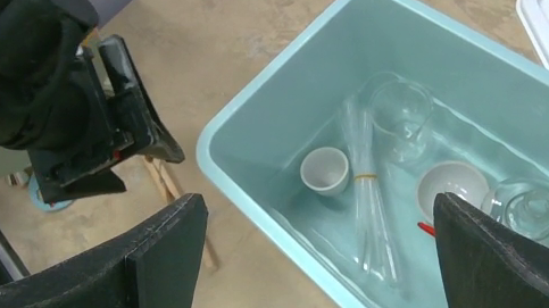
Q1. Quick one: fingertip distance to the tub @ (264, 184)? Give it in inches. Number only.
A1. 12.3

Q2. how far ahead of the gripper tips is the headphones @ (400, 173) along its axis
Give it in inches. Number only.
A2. Not found.

